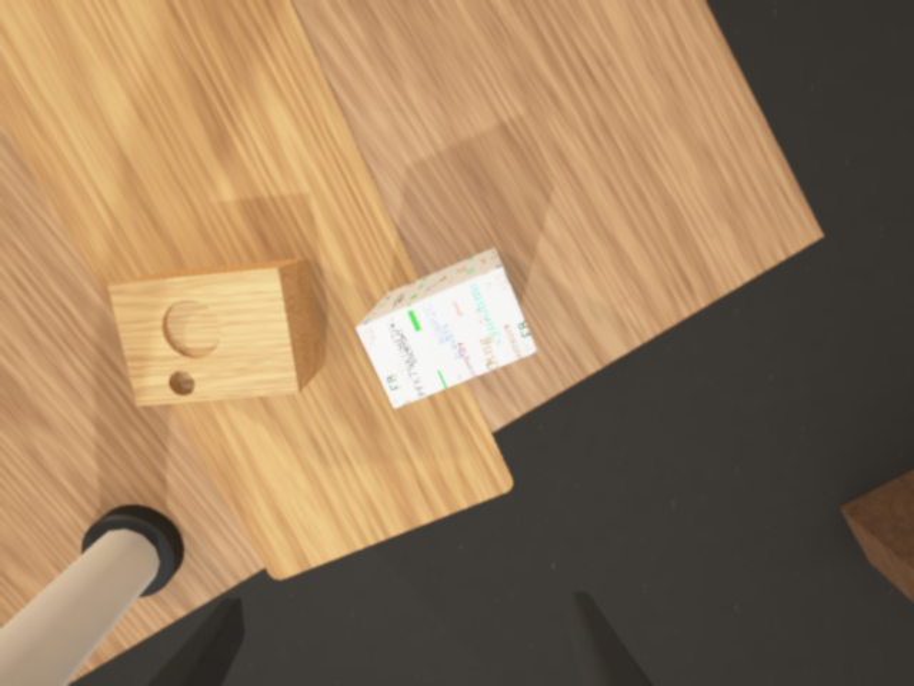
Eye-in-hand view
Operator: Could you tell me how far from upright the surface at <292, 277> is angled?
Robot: 0°.
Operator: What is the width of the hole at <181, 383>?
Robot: 0.02 m.
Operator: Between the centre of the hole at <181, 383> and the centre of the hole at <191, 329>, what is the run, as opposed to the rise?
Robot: 0.04 m.
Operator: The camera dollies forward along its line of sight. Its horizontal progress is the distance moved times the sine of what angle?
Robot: 14°.
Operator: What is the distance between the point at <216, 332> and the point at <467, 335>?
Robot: 0.21 m.
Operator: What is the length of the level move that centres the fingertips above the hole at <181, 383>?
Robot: 0.21 m.
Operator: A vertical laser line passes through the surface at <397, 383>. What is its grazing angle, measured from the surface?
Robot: 90°.
